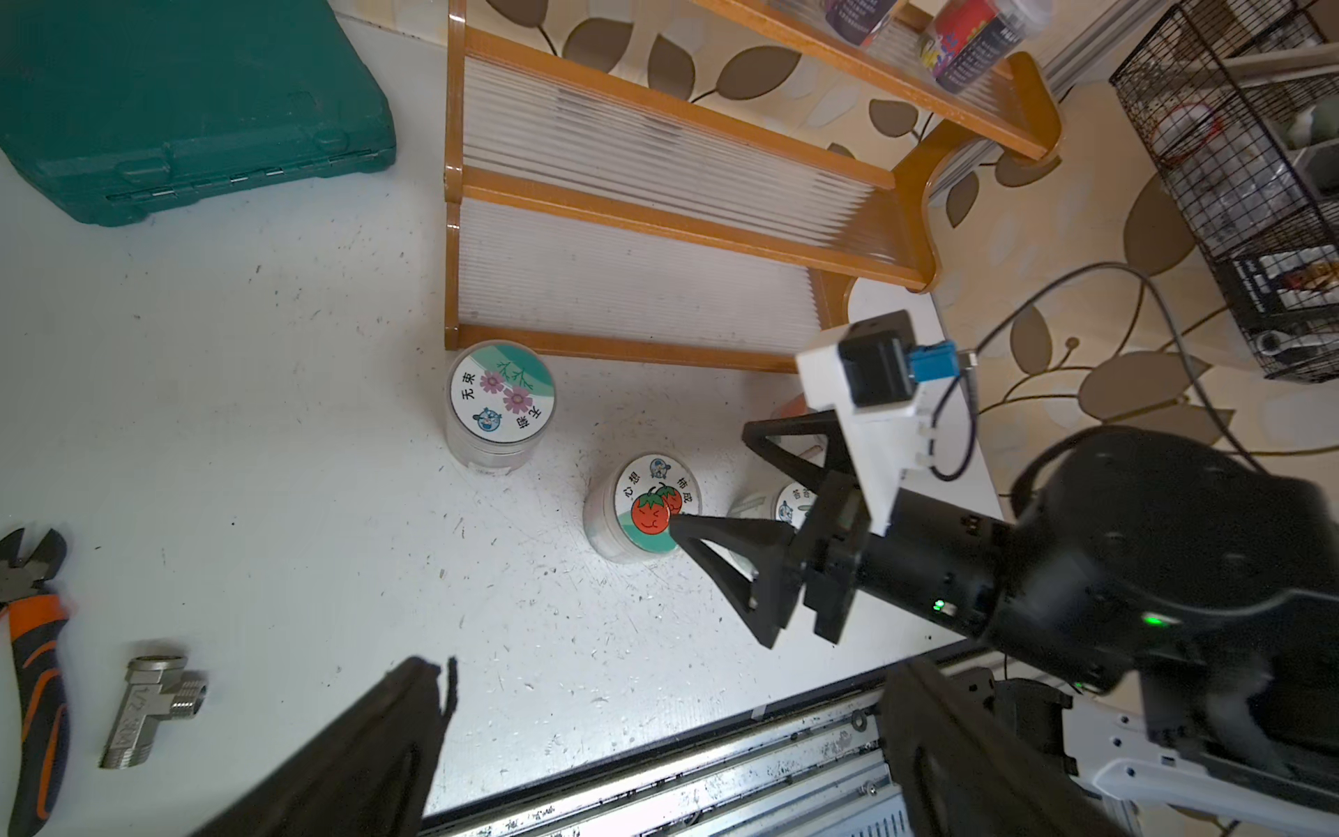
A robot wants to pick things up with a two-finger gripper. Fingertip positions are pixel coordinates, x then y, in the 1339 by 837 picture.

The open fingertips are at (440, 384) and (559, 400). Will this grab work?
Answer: Yes

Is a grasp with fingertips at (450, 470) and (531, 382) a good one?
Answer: No

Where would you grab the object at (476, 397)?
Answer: [[438, 399], [558, 414]]

